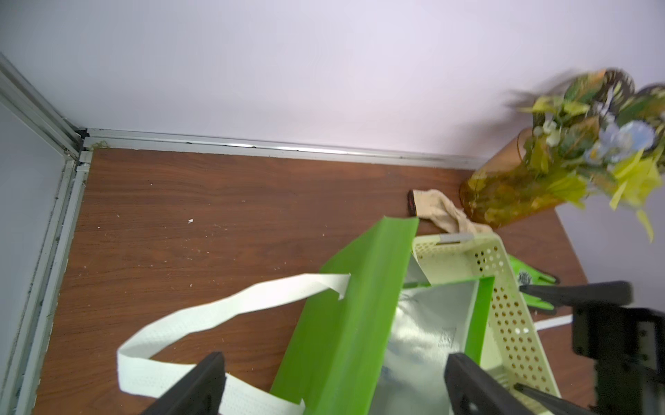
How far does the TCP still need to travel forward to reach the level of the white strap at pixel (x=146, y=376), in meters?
0.032 meters or so.

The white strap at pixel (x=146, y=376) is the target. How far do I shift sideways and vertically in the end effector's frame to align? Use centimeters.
It's 12.3 centimeters to the left and 6.6 centimeters down.

